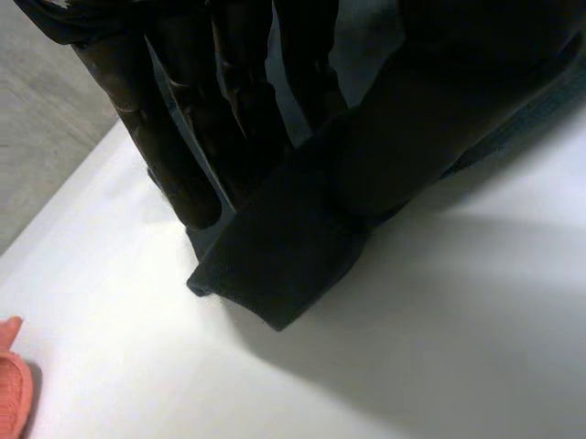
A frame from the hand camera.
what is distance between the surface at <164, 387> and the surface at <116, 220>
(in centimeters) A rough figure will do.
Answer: 20
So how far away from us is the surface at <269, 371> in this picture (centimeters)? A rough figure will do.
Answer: 12
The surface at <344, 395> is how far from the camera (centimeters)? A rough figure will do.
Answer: 11
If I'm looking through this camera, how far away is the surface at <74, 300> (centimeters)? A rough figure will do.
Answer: 26
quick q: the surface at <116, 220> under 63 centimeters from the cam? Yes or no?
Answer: Yes
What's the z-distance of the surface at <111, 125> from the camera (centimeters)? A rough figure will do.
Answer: 61
